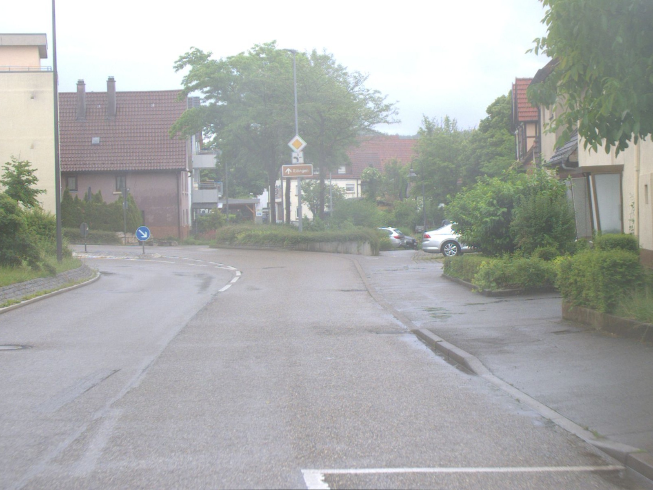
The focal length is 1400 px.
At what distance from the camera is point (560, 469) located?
8.76 m

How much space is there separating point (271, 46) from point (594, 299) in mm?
48934

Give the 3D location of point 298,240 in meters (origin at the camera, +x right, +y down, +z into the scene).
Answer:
(-1.18, -0.19, 59.43)

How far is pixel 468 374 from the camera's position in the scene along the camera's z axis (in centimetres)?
1427

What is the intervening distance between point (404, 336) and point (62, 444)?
9.65 m

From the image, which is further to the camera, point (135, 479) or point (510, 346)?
point (510, 346)

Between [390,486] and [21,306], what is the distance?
17.6m

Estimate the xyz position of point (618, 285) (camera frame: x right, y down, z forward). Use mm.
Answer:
(3425, 469, 16455)

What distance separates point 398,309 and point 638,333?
8.48 m

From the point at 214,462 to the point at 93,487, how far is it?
113 cm

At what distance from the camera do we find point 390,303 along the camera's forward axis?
2583 cm

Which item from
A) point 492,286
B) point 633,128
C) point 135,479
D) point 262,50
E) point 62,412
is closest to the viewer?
point 135,479

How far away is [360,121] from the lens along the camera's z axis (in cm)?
6068

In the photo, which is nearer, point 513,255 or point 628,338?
point 628,338

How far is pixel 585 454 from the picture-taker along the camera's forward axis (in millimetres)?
9389

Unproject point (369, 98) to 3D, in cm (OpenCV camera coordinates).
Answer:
(185, -629, 6047)

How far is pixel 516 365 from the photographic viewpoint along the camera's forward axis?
1435 centimetres

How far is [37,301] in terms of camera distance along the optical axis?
26069 mm

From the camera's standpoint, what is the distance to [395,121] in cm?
6058

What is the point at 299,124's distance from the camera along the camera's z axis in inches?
2512

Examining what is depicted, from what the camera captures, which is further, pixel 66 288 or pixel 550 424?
pixel 66 288

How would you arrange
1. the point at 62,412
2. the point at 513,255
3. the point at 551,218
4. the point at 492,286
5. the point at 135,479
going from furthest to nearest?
the point at 513,255 > the point at 551,218 > the point at 492,286 > the point at 62,412 > the point at 135,479

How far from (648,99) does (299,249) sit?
4401cm
